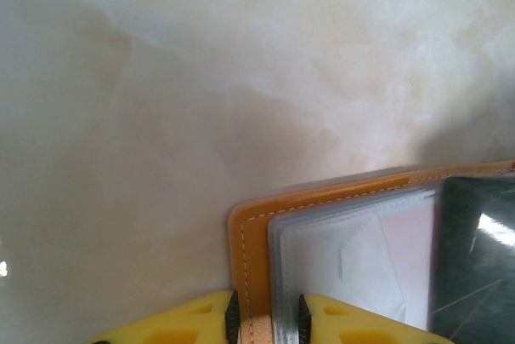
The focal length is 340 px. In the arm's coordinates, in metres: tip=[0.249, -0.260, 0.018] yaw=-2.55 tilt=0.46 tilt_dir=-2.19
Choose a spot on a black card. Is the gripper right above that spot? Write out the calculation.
Black card: pixel (488, 299)
Spot straight below the gripper: (269, 309)
Error right in the image ~ 0.065 m
Error up in the image ~ -0.003 m
Image right, in the arm's axes = (cos(yaw), sin(yaw)) = (cos(-2.55), sin(-2.55)) = (-0.830, -0.558)
Image up, in the arm's axes = (-sin(yaw), cos(yaw)) = (0.558, -0.830)
Move = error right * image right + error up * image up = 0.065 * (-0.830, -0.558) + (-0.003) * (0.558, -0.830) = (-0.056, -0.034) m
Goal = tip + move = (0.249, -0.260) + (-0.056, -0.034) = (0.193, -0.294) m
Length of the move = sqrt((-0.056)**2 + (-0.034)**2) = 0.066 m
Lined up (within 0.02 m)? 0.066 >= 0.02, so no
